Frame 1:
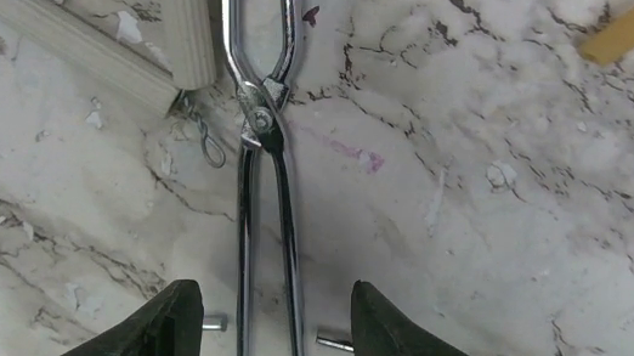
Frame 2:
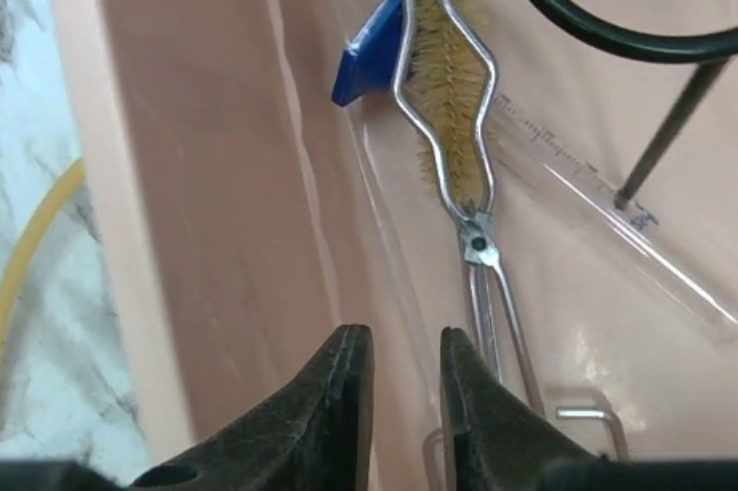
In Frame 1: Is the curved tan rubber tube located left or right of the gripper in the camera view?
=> left
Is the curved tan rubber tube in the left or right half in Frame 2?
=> left
